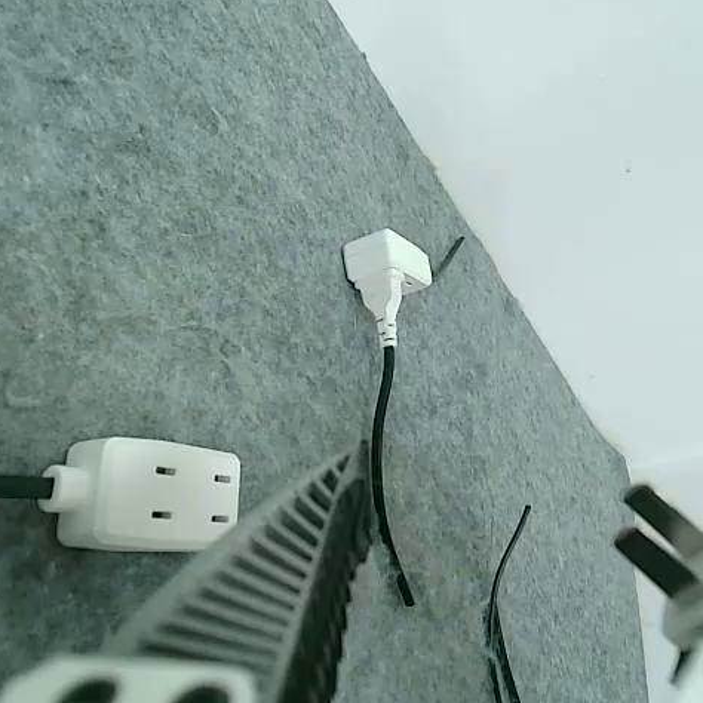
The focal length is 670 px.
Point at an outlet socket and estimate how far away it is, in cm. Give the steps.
Pixel: (154, 494)
Opposite edges: (54, 493), (238, 496)
Size in the image = sqrt((238 - 54)^2 + (496 - 493)^2) = 184 px
Actual size ≈ 5.2 cm
Distance = focal length * actual size / size in the image = 670 * 5.2 / 184 = 18.9 cm
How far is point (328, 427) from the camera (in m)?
0.286
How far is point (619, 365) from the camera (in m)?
0.661
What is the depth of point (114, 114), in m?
0.232
